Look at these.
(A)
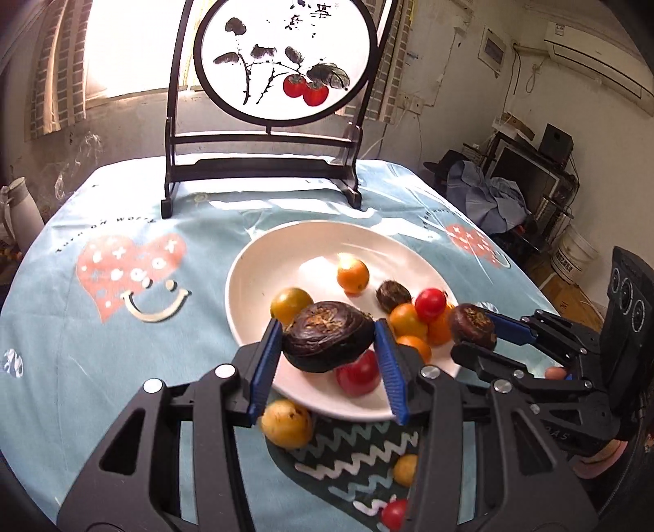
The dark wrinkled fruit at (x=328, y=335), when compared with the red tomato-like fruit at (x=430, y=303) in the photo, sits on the left.
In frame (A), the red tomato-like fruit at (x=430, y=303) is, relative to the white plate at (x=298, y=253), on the right.
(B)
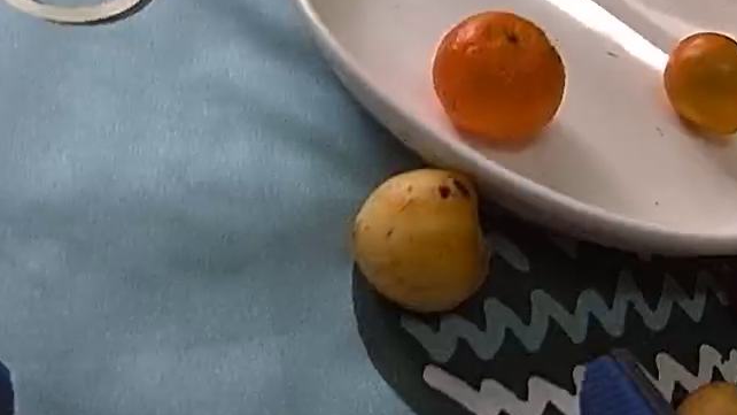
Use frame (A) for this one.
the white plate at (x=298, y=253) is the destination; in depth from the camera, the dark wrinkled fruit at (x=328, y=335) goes farther
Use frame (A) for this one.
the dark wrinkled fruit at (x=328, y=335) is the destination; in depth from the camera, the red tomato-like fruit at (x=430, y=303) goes closer
